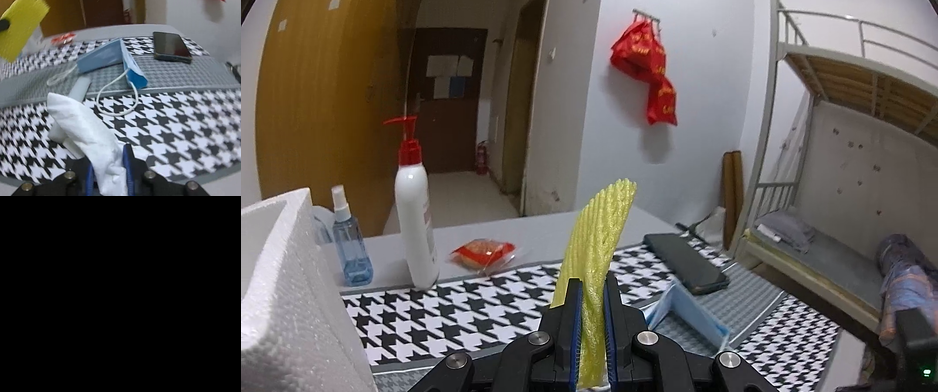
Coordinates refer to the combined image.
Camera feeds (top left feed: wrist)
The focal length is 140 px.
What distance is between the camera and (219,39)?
119.7cm

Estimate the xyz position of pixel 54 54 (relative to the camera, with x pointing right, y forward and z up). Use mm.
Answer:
(-169, 337, 119)

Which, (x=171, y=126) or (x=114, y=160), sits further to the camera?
(x=171, y=126)

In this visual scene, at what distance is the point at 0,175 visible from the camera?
0.10m

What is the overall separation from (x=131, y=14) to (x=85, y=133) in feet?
12.04

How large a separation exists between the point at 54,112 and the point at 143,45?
0.28 m

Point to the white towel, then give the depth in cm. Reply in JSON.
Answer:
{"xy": [85, 124], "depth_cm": 10.0}

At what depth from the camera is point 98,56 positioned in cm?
23.3

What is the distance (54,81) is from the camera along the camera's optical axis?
23.1cm

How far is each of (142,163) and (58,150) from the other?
0.307 ft

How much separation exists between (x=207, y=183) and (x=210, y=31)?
1574mm

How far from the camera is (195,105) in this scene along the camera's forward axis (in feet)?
0.56

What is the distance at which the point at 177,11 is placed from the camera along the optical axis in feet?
3.48

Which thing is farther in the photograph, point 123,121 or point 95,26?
point 95,26

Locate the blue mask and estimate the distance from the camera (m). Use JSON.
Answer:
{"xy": [109, 58], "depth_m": 0.243}

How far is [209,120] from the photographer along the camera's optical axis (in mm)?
150

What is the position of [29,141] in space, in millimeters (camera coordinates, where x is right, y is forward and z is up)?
(-108, 141, -51)

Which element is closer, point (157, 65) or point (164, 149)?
point (164, 149)

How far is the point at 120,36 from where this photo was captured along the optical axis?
38.6 centimetres
